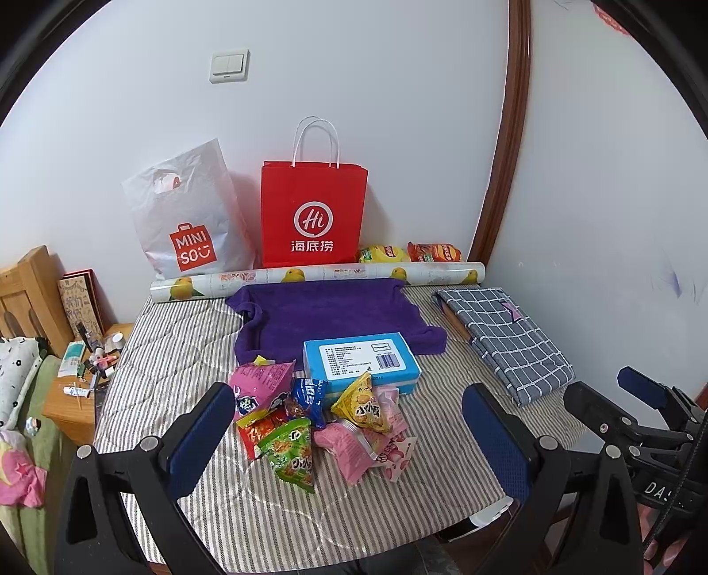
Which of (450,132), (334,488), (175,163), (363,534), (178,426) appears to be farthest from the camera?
(450,132)

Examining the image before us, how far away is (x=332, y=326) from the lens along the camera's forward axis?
1.708 feet

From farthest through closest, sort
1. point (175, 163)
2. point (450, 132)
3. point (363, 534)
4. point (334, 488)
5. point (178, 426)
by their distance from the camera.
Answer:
1. point (450, 132)
2. point (175, 163)
3. point (334, 488)
4. point (363, 534)
5. point (178, 426)

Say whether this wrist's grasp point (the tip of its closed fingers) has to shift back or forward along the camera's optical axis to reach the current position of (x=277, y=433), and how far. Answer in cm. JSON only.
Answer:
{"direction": "forward", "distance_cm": 16.4}

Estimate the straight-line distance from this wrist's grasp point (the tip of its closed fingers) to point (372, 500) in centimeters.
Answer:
23.8

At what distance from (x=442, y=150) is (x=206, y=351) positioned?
76.4 cm

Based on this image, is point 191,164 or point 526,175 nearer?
point 191,164

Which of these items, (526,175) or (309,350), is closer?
(309,350)

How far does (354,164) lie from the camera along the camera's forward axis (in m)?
0.618

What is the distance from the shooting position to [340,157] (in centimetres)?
60.3

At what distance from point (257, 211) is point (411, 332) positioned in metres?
0.471

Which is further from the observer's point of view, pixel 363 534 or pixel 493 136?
pixel 493 136

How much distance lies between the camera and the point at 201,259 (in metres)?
0.512

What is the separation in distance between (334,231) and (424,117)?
16.05 inches

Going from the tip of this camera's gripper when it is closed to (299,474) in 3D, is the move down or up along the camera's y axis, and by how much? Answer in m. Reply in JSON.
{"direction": "down", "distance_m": 0.144}

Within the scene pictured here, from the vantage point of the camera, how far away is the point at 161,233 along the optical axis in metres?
0.455

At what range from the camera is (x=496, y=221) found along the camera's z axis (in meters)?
0.774

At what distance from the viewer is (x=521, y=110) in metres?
0.542

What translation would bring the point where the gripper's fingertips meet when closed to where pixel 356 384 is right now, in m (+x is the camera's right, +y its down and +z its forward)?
(0.011, 0.064, 0.206)

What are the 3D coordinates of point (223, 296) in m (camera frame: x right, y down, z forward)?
(-0.270, -0.022, 0.545)

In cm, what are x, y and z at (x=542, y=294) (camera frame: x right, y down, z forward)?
(56.1, -3.6, 64.4)

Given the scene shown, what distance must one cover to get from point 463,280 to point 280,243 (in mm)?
499

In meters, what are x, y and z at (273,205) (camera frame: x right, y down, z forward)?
(-0.157, -0.212, 0.524)

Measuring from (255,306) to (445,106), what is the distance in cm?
70.7

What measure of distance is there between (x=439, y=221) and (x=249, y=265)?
0.573m

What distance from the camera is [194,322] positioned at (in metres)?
0.480

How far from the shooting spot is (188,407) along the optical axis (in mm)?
330
